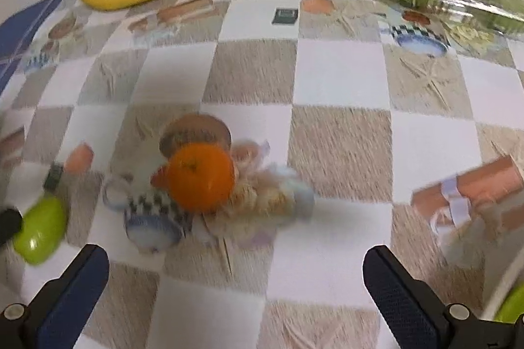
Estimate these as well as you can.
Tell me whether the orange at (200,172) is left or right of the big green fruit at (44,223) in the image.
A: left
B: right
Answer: B
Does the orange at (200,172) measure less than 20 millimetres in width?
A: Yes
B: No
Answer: B
